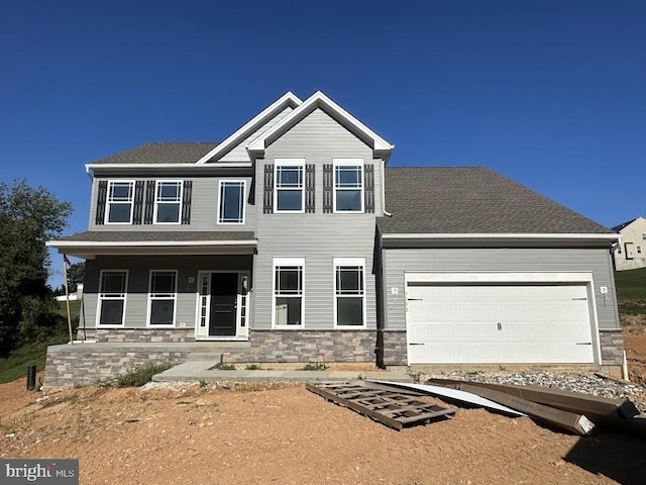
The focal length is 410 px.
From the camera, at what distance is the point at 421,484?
13.8ft

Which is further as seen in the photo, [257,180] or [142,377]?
[257,180]

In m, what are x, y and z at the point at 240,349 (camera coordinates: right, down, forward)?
(-2.28, 2.95, 11.39)

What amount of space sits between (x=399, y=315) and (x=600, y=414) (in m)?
5.49

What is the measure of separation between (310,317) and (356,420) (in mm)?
5511

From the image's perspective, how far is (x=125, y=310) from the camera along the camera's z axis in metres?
13.1

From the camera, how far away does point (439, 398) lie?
7145 mm

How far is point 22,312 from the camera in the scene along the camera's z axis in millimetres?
17859

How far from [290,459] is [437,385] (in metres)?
4.76

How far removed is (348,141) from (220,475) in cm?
998

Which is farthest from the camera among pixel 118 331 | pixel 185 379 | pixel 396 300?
pixel 118 331

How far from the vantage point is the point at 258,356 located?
11.3 meters

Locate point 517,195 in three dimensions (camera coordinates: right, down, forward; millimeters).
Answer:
(6530, -1577, 13805)

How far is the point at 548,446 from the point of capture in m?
5.14

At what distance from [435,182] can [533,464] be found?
1159cm

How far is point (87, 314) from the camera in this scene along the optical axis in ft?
42.9

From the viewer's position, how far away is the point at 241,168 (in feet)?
44.9

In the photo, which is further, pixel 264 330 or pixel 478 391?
pixel 264 330

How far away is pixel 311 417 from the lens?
6.32m

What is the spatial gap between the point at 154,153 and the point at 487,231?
457 inches

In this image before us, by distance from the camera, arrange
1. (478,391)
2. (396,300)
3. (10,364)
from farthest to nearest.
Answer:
(10,364)
(396,300)
(478,391)

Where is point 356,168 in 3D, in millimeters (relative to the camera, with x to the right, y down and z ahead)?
(1019, -2235, 12375)
